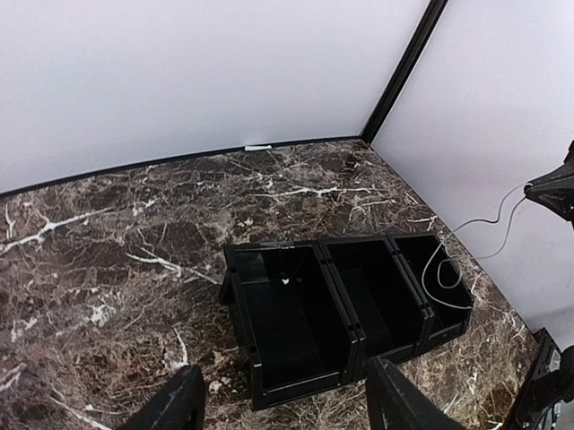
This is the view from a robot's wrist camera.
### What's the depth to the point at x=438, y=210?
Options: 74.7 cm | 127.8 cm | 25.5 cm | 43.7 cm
74.7 cm

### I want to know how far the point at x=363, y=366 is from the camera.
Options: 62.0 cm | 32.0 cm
32.0 cm

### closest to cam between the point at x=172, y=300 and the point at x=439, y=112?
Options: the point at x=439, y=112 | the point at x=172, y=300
the point at x=172, y=300

